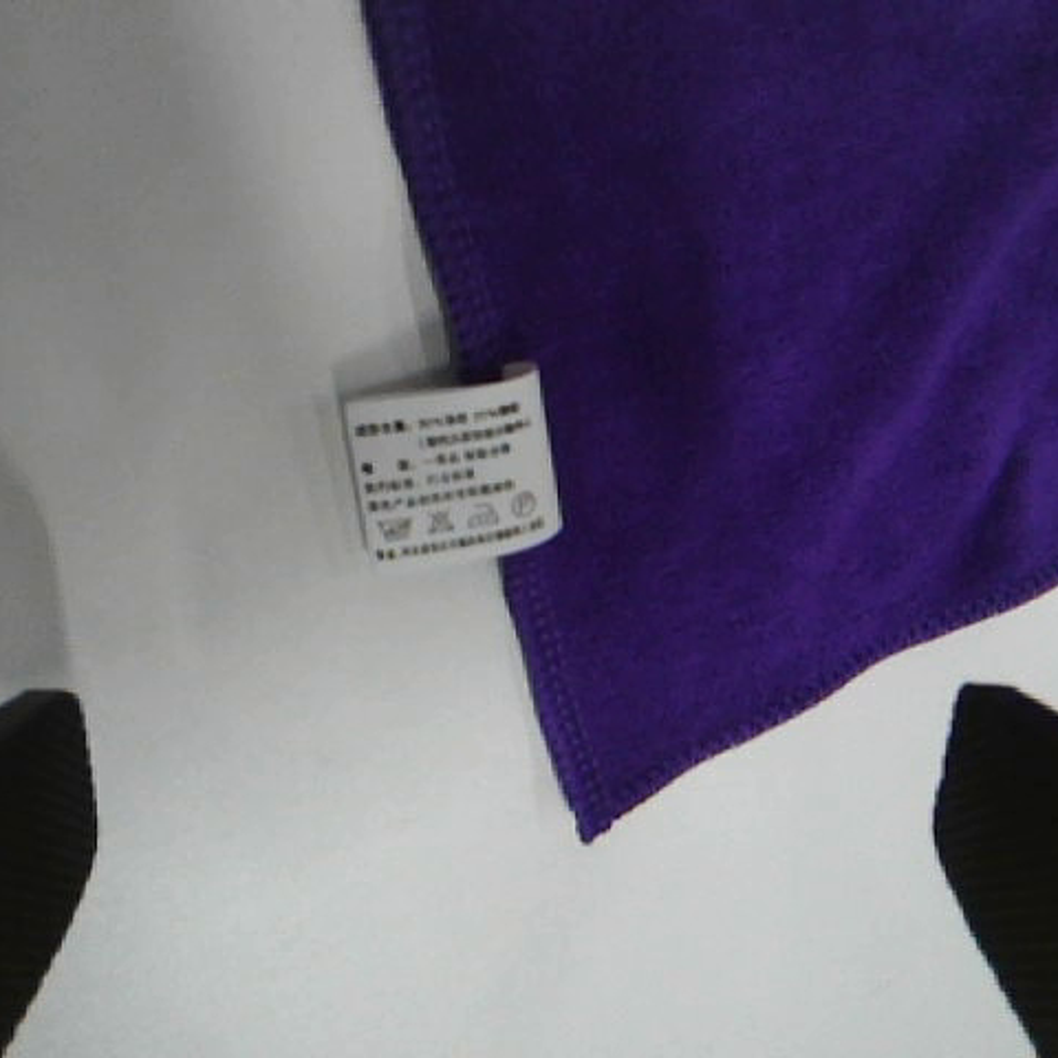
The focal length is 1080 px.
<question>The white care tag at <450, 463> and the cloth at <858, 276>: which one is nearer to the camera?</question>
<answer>the white care tag</answer>
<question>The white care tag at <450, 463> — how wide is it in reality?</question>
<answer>about 0.027 meters</answer>
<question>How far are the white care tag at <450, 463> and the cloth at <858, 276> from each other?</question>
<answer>about 0.075 meters</answer>
